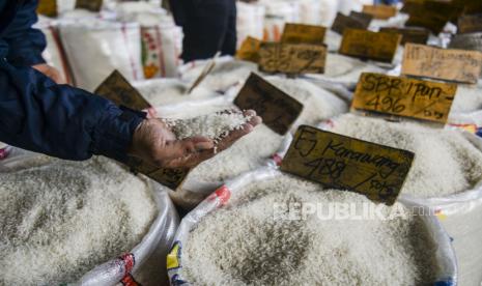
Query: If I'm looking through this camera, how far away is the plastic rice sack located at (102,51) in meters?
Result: 2.63
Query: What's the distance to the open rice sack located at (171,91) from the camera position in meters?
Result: 2.20
